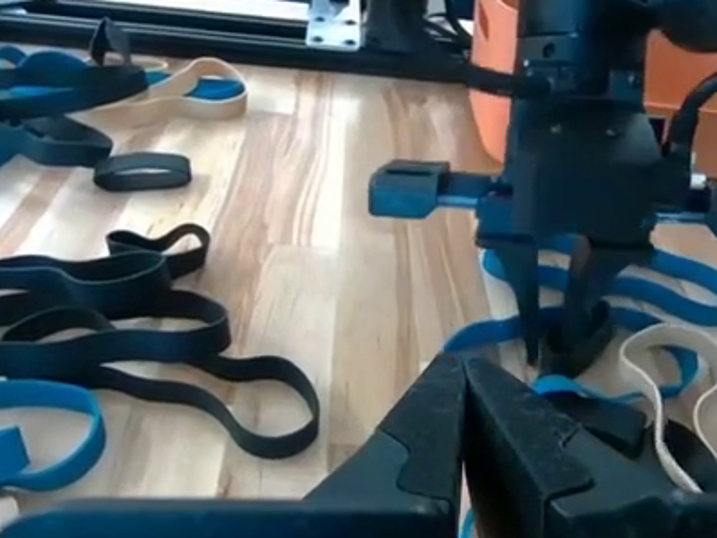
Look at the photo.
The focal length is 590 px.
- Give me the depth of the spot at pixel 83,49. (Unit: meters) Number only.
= 0.549
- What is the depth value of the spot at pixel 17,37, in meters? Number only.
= 0.547
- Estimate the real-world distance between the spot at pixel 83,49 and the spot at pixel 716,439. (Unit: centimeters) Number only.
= 57.7
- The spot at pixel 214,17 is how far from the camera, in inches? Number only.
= 23.4
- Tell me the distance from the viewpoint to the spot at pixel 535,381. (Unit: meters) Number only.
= 0.278
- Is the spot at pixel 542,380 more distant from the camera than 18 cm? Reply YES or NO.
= YES
